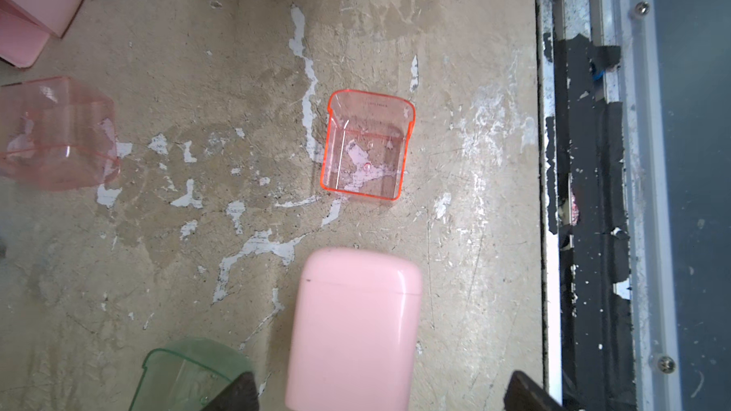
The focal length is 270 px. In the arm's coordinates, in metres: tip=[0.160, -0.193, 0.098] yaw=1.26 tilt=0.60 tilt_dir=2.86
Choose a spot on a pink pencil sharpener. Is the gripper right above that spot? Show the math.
Pink pencil sharpener: pixel (355, 335)
Spot straight below the gripper: (385, 374)
Gap right in the image ≈ -0.012 m
Gap up in the image ≈ 0.014 m
Image right, in the arm's axes = (cos(yaw), sin(yaw)) = (cos(1.26), sin(1.26)) = (0.306, 0.952)
Image up, in the arm's axes = (-sin(yaw), cos(yaw)) = (-0.952, 0.306)
Move = gap right * image right + gap up * image up = -0.012 * (0.306, 0.952) + 0.014 * (-0.952, 0.306) = (-0.017, -0.007) m
New position = tip + move = (0.160, -0.193) + (-0.017, -0.007) = (0.143, -0.200) m
Distance to move = sqrt((-0.017)^2 + (-0.007)^2) = 0.018 m
Lined up (within 0.02 m)? 0.018 < 0.02, so yes
